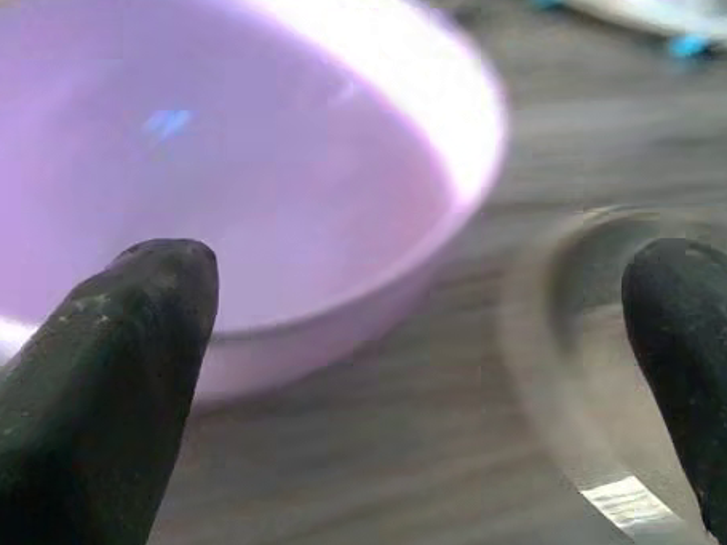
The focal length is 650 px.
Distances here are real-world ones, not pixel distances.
1. Find the distance between point (x=718, y=64) and point (x=127, y=477).
18.4 inches.
2. Which is the more faraway one, point (x=671, y=264) or point (x=718, y=64)?
Point (x=718, y=64).
3. what depth is point (x=29, y=365) at
2.6 inches.
4. Which has the larger depth value, point (x=422, y=520) or point (x=639, y=7)?
Point (x=639, y=7).
